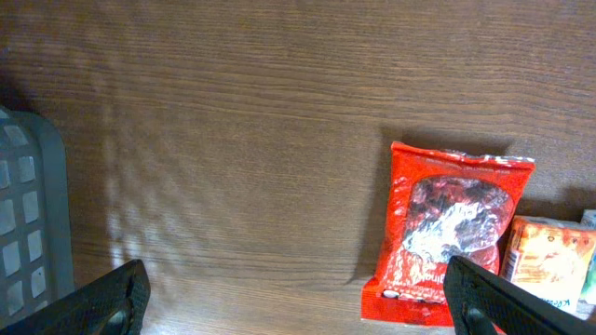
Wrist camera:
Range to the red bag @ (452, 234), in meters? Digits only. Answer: 0.246
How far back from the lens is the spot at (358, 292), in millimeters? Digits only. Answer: 302
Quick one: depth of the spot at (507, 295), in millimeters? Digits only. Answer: 72
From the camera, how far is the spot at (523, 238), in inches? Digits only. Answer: 9.9
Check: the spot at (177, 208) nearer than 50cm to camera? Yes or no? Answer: Yes.
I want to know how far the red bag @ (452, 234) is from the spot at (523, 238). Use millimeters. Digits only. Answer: 63
